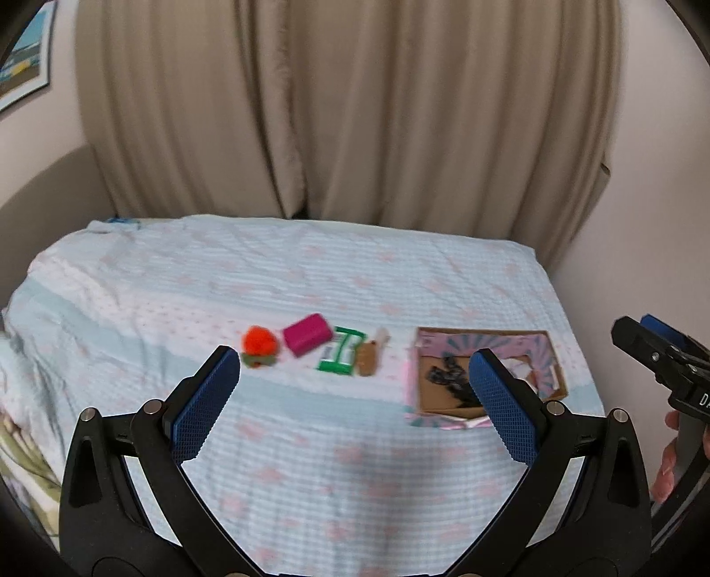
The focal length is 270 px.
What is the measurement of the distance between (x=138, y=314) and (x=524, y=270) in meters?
1.187

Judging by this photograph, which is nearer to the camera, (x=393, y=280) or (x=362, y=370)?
(x=362, y=370)

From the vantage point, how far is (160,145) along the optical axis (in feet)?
2.351

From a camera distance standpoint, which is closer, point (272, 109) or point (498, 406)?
point (498, 406)

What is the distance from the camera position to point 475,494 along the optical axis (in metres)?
0.346

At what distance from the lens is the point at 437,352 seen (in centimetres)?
54.6

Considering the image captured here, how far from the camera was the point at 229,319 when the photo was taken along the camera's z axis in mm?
632

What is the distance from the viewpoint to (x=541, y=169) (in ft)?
2.473

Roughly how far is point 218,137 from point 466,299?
0.885 m

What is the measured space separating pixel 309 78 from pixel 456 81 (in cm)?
42.0

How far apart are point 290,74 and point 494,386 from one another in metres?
0.815

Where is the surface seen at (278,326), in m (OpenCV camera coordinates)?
(-0.185, 0.119, 0.631)

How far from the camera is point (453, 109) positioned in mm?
660

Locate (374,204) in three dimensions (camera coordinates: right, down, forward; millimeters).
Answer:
(63, -238, 890)

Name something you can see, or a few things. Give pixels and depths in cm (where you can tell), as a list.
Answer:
- cardboard box (422, 391)
- orange pompom (258, 342): 53.0 cm
- brown brush (371, 355): 54.5 cm
- green packet (341, 355): 56.4 cm
- magenta block (309, 333): 57.5 cm
- white cloth (528, 371): 51.2 cm

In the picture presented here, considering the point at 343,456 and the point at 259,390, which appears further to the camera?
the point at 259,390

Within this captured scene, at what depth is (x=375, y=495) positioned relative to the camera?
0.362 m

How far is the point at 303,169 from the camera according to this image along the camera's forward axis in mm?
830
